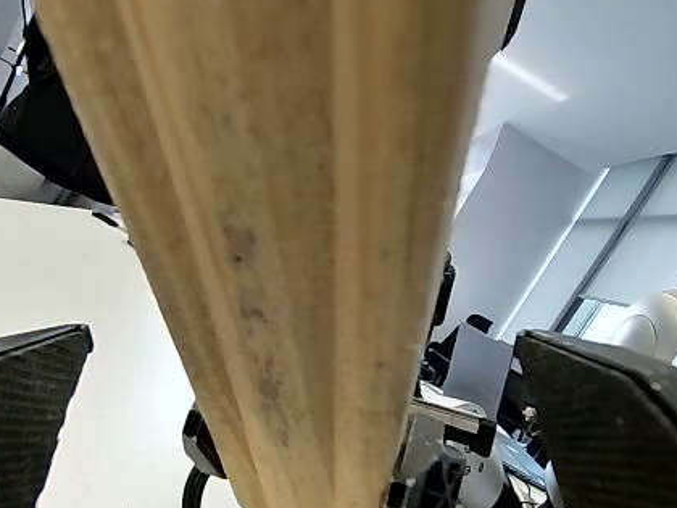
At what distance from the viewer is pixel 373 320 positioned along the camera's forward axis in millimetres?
69

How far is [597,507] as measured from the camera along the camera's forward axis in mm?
69

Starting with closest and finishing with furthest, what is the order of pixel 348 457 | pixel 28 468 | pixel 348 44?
pixel 348 44 → pixel 28 468 → pixel 348 457

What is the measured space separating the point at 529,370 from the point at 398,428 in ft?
0.095

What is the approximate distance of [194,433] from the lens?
0.117 m

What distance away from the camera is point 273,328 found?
0.076m

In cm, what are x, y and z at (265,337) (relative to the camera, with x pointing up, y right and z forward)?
(-1.4, -1.2, 7.8)

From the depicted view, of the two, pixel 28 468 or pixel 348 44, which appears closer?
pixel 348 44

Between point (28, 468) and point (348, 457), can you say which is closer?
point (28, 468)

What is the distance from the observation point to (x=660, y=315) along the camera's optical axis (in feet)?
0.886

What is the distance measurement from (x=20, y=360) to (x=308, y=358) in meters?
0.045

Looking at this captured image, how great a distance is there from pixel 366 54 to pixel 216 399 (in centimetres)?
7.4

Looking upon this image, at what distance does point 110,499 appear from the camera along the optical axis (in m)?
0.329

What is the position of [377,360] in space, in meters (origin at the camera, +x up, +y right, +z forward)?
(-0.017, 0.006, 0.075)

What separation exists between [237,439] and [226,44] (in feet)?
0.276

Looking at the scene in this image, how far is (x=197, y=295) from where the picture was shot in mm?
76

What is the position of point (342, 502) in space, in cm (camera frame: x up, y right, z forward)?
(-5.7, 0.1, 10.7)

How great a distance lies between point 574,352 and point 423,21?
0.060m

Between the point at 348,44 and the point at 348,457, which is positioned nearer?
the point at 348,44

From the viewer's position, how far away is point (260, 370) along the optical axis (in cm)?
8.4

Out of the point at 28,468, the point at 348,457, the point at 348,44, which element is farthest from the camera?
the point at 348,457

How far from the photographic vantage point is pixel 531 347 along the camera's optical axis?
0.095m
